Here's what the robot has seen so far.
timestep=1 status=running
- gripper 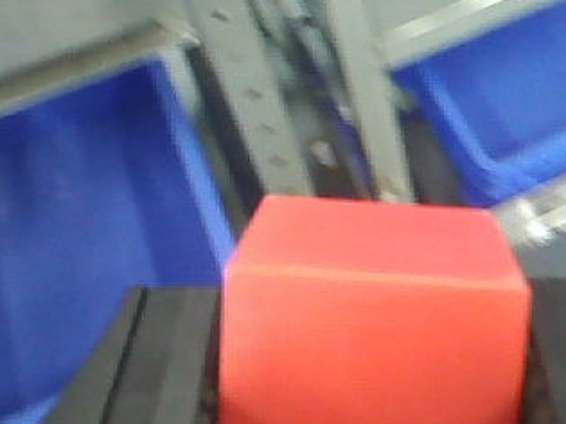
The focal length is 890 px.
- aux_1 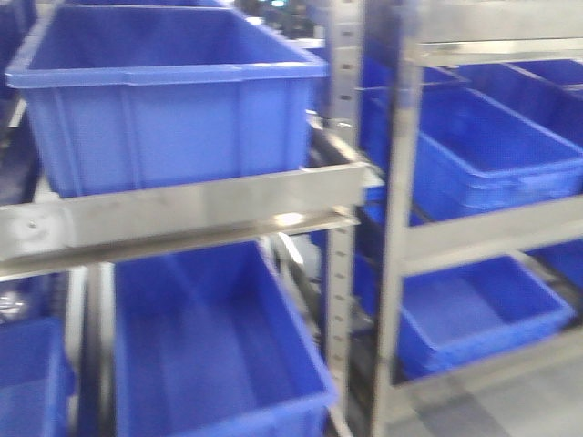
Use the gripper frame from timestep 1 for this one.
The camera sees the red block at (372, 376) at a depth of 10 cm.
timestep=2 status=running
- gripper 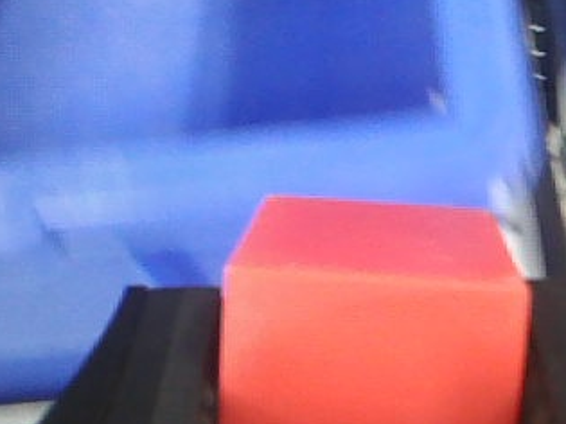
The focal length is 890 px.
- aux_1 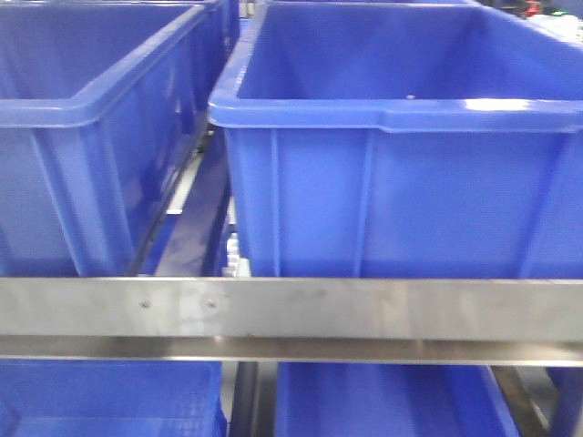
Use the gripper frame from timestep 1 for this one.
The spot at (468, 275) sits 10 cm from the camera.
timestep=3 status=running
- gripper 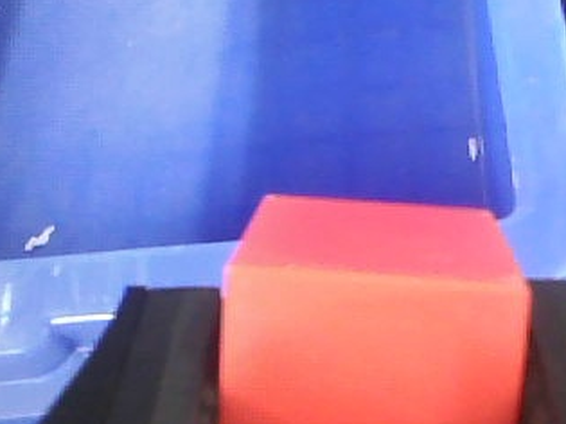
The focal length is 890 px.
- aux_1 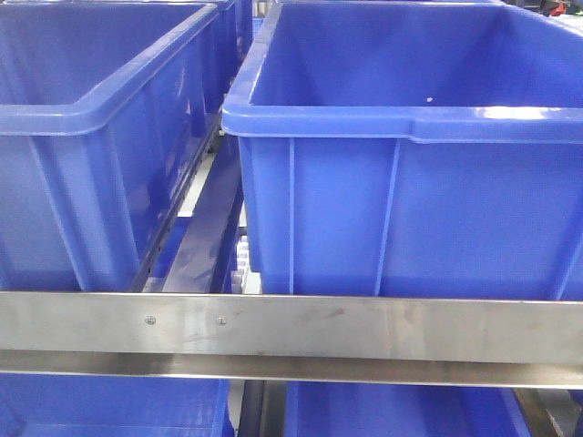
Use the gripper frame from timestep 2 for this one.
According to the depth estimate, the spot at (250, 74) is 44 cm from the camera.
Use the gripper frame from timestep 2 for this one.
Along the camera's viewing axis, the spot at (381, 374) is 10 cm out.
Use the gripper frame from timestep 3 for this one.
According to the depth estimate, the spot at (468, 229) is 12 cm from the camera.
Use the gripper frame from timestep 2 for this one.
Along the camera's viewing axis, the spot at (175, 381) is 9 cm out.
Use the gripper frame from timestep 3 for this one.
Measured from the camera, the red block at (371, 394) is 10 cm away.
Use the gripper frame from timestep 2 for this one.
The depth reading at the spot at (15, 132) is 45 cm.
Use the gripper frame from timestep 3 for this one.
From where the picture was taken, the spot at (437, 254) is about 10 cm away.
